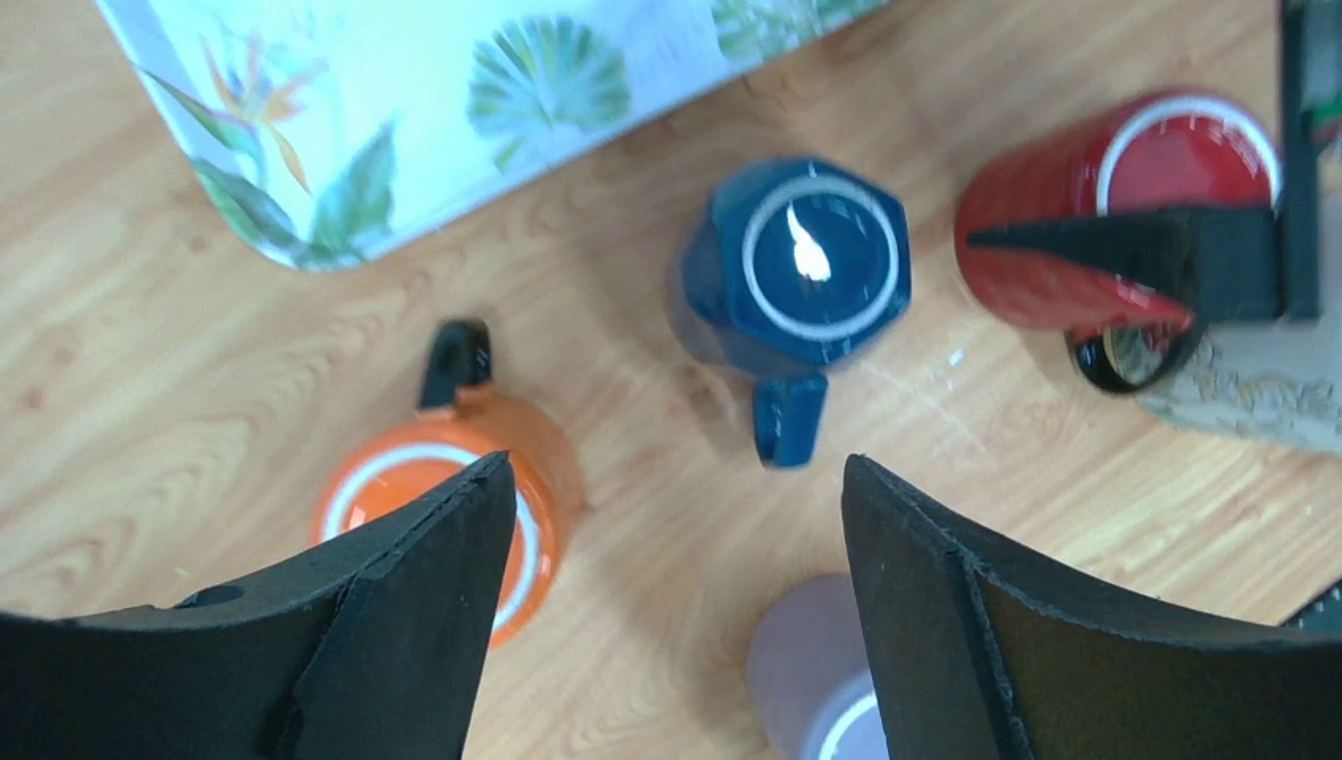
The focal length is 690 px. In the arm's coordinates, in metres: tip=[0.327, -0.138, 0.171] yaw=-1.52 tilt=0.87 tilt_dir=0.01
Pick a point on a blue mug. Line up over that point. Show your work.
Blue mug: pixel (790, 276)
Spot straight below the gripper: (659, 415)
Error right in the picture ~ 0.036 m
Error up in the picture ~ 0.049 m
Picture right, in the arm's axes = (cos(yaw), sin(yaw)) = (cos(-1.52), sin(-1.52)) = (0.051, -0.999)
Picture up, in the arm's axes = (-sin(yaw), cos(yaw)) = (0.999, 0.051)
Move = error right * picture right + error up * picture up = 0.036 * (0.051, -0.999) + 0.049 * (0.999, 0.051) = (0.051, -0.033) m
New position = tip + move = (0.327, -0.138) + (0.051, -0.033) = (0.378, -0.171) m
Distance to move = sqrt(0.051**2 + (-0.033)**2) = 0.061 m
Lined up to begin with (within 0.02 m)? 0.061 >= 0.02, so no
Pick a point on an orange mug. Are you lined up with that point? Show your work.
Orange mug: pixel (472, 420)
Spot straight below the gripper: (659, 415)
Error right in the picture ~ -0.067 m
Error up in the picture ~ 0.002 m
Picture right, in the arm's axes = (cos(yaw), sin(yaw)) = (cos(-1.52), sin(-1.52)) = (0.051, -0.999)
Picture up, in the arm's axes = (-sin(yaw), cos(yaw)) = (0.999, 0.051)
Move = error right * picture right + error up * picture up = -0.067 * (0.051, -0.999) + 0.002 * (0.999, 0.051) = (-0.001, 0.067) m
New position = tip + move = (0.327, -0.138) + (-0.001, 0.067) = (0.326, -0.071) m
Distance to move = sqrt((-0.001)**2 + 0.067**2) = 0.067 m
Lined up (within 0.02 m)? 0.067 >= 0.02, so no
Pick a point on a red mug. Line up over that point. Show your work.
Red mug: pixel (1176, 151)
Spot straight below the gripper: (659, 415)
Error right in the picture ~ 0.178 m
Error up in the picture ~ 0.099 m
Picture right, in the arm's axes = (cos(yaw), sin(yaw)) = (cos(-1.52), sin(-1.52)) = (0.051, -0.999)
Picture up, in the arm's axes = (-sin(yaw), cos(yaw)) = (0.999, 0.051)
Move = error right * picture right + error up * picture up = 0.178 * (0.051, -0.999) + 0.099 * (0.999, 0.051) = (0.108, -0.173) m
New position = tip + move = (0.327, -0.138) + (0.108, -0.173) = (0.435, -0.311) m
Distance to move = sqrt(0.108**2 + (-0.173)**2) = 0.204 m
Lined up to begin with (within 0.02 m)? 0.204 >= 0.02, so no
